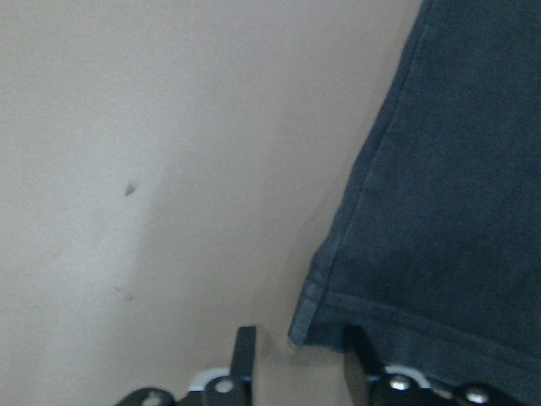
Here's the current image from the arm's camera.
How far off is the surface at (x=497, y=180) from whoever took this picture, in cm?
17.9 cm.
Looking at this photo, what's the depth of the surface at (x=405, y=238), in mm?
172 mm.
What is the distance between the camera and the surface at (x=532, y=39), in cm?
18.5 cm.
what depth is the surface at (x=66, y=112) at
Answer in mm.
163 mm.
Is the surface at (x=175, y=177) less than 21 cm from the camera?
Yes.
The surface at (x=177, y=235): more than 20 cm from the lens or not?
No.
